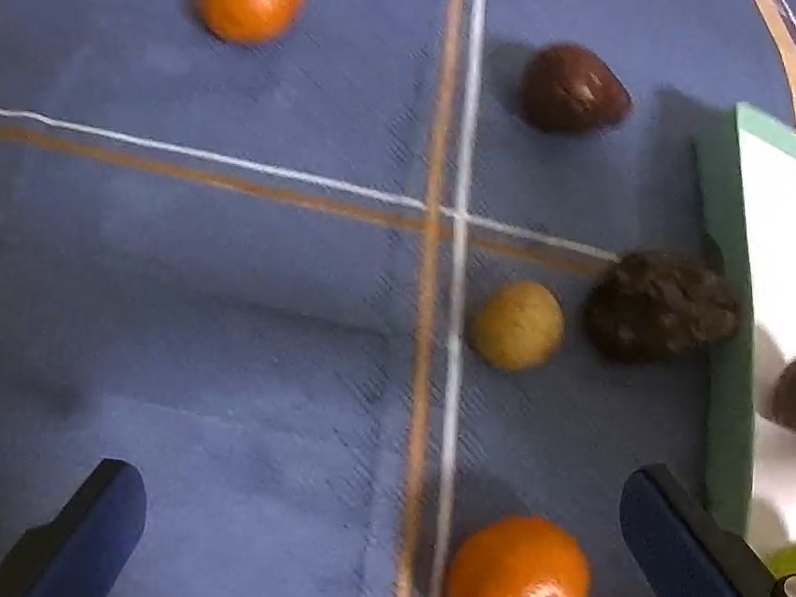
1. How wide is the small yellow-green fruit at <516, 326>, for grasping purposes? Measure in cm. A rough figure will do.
about 3 cm
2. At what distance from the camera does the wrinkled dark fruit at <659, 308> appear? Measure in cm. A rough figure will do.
about 16 cm
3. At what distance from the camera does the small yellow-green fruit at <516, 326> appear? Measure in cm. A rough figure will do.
about 15 cm
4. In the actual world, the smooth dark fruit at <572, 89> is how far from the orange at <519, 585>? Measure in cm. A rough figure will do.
about 15 cm
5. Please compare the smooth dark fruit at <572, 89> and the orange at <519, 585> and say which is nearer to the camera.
the orange
